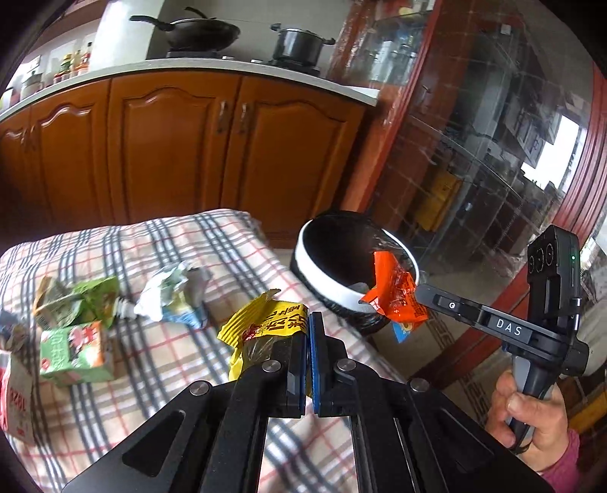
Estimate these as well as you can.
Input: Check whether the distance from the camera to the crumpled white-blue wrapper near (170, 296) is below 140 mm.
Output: no
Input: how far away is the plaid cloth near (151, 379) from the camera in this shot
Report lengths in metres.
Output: 0.168 m
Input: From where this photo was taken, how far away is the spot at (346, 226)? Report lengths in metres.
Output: 0.438 m
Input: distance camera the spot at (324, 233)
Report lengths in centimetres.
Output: 40.2 cm
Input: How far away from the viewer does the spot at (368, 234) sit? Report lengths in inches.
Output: 17.4 in
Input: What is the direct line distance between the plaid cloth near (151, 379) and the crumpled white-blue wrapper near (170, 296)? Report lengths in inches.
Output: 3.3 in
